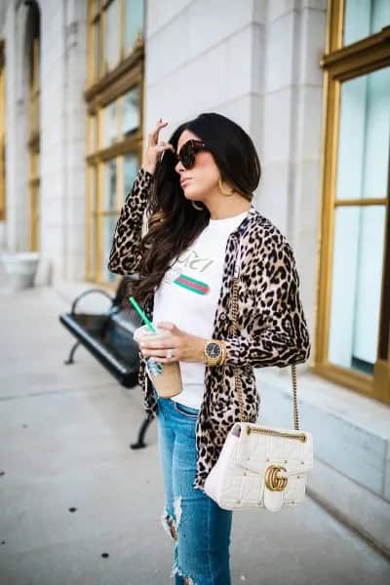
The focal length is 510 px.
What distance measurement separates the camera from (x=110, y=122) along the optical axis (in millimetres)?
8430

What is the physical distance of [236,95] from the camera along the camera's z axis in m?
4.05

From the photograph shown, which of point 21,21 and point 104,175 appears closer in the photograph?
point 104,175

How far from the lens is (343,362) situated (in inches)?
145

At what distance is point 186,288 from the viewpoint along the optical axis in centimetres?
165

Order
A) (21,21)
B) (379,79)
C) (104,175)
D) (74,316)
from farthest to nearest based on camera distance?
(21,21) → (104,175) → (74,316) → (379,79)

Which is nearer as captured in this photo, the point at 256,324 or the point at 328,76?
the point at 256,324

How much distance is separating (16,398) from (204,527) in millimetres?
3499

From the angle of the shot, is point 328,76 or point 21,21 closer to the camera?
point 328,76

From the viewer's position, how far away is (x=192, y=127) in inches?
66.7

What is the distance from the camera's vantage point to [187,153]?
1.67m

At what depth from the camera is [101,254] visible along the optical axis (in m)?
9.16

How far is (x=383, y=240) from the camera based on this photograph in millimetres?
3367

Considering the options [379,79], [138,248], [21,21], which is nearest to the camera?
[138,248]

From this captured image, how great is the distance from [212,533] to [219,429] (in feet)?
1.20

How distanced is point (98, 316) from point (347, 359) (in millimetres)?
2959

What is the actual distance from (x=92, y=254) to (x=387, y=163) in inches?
275

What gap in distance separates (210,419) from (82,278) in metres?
8.54

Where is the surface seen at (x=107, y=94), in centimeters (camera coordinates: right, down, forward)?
(-140, -318, 825)

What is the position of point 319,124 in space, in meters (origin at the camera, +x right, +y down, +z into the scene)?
(0.89, -1.21, 3.69)

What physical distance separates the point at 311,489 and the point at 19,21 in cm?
1510

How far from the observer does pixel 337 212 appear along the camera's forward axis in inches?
145

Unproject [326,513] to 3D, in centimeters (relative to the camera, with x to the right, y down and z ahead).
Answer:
(75, 126, 294)
